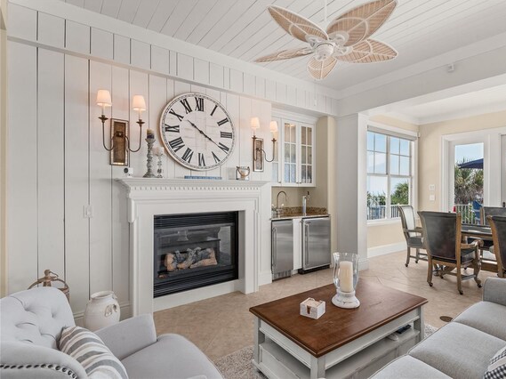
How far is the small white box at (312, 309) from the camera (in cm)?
182.0
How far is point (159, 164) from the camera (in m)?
3.021
